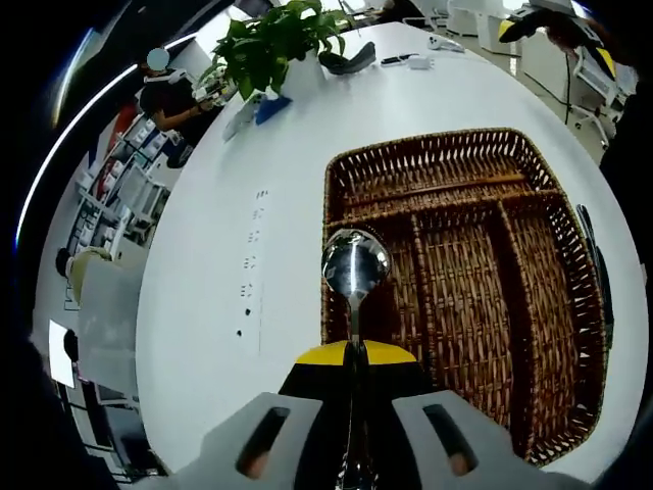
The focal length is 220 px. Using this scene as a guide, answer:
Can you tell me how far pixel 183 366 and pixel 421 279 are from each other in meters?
0.424

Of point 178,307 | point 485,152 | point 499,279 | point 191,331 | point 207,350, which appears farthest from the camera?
point 178,307

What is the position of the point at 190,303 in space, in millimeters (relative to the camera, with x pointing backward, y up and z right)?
(-318, -97, -293)

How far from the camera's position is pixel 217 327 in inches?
10.63

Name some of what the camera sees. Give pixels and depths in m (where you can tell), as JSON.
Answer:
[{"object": "green potted plant", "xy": [279, 45]}, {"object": "white round table", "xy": [204, 306], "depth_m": 0.297}, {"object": "wicker tray", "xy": [465, 296], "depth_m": 0.174}]

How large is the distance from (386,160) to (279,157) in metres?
0.236

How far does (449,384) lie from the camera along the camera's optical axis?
0.485 ft

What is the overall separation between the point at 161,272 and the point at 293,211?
1.487 feet

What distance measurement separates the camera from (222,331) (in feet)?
0.866

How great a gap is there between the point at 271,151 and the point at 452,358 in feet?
1.513

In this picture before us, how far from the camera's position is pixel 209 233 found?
37.0cm

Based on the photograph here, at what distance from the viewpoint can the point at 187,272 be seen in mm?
357

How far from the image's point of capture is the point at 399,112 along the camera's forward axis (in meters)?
0.314

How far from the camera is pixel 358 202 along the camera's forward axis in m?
0.255

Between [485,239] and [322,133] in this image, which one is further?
[322,133]

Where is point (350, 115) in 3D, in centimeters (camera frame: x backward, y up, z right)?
(-35.5, 26.0, 0.7)

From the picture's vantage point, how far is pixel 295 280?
0.252m
